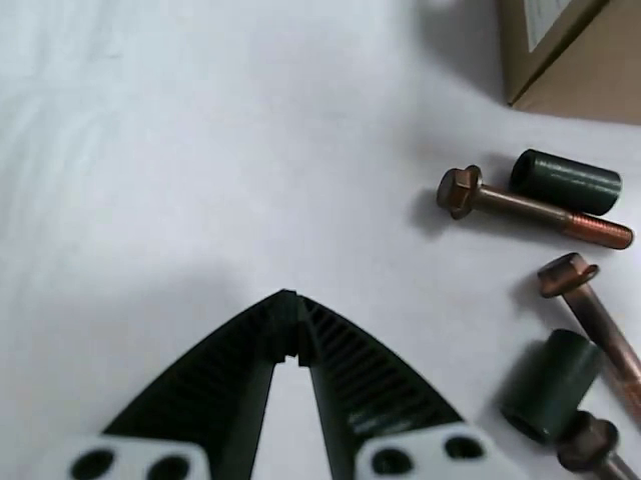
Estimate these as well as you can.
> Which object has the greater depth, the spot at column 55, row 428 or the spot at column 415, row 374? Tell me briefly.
Probably the spot at column 55, row 428.
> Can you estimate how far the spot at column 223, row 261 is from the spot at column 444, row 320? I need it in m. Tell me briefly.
Around 0.078 meters, point to point.
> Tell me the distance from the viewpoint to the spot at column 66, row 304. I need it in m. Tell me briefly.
0.143 meters.
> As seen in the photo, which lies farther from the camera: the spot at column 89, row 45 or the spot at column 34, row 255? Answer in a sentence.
I'd go with the spot at column 89, row 45.
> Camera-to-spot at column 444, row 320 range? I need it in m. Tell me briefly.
Roughly 0.156 meters.
